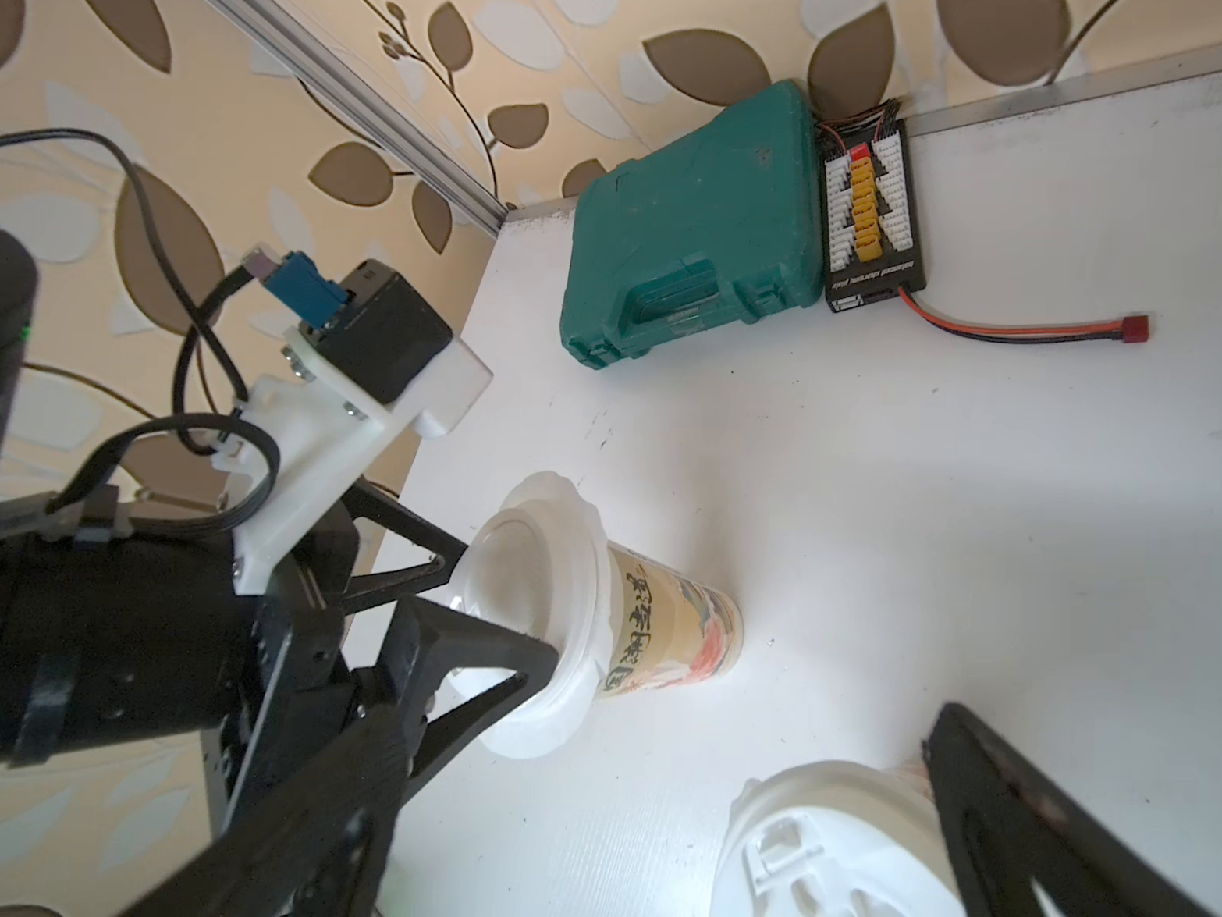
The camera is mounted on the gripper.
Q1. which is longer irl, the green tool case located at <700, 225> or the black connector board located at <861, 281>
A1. the green tool case

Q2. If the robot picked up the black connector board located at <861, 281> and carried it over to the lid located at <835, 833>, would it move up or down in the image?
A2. down

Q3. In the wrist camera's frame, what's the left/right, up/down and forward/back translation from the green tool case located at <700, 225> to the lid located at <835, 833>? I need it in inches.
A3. right by 0.5 inches, then down by 10.7 inches, then back by 11.7 inches

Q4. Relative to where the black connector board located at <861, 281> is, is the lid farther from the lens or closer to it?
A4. closer

